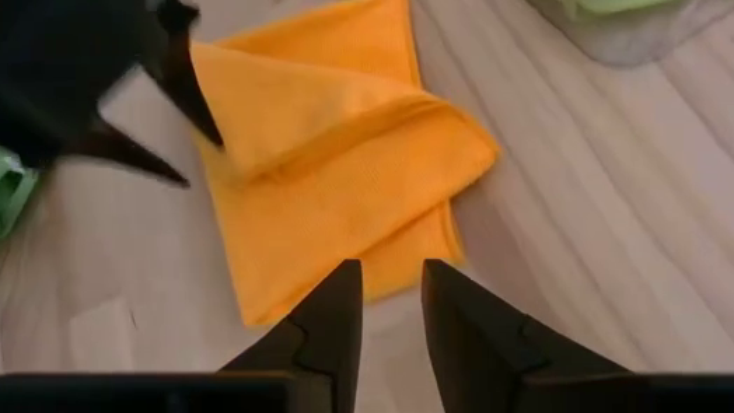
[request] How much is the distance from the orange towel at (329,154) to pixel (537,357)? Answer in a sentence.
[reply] That's roughly 215 millimetres.
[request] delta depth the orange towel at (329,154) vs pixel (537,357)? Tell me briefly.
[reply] Approximately 204 millimetres.
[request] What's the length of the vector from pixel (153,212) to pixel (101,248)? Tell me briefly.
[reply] Close to 43 millimetres.
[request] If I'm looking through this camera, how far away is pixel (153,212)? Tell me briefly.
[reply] 299 millimetres.
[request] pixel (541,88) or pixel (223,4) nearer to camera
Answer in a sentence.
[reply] Pixel (541,88) is closest.
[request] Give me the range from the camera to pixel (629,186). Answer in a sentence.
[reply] Pixel (629,186) sits about 246 millimetres away.
